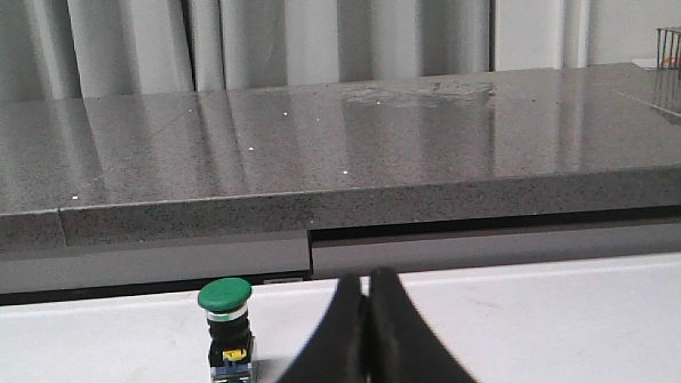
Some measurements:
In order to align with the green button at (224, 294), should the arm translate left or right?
Left.
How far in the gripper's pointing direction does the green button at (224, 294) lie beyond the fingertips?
About 24.3 cm.
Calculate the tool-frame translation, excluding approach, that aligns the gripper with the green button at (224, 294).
Left 10.2 cm and down 15.9 cm.
